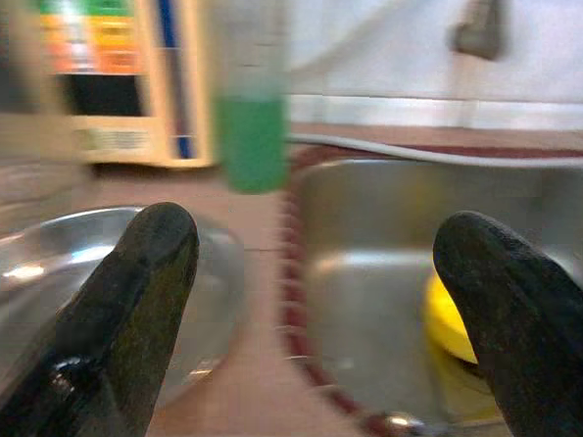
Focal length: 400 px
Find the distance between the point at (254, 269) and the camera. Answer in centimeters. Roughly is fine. ~27 cm.
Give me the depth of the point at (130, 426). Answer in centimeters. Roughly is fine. ~7 cm.
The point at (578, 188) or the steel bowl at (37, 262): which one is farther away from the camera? The point at (578, 188).
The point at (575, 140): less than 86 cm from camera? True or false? True.
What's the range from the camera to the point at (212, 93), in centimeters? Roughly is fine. ~31 cm.
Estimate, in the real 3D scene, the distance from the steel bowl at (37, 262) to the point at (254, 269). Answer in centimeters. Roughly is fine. ~13 cm.
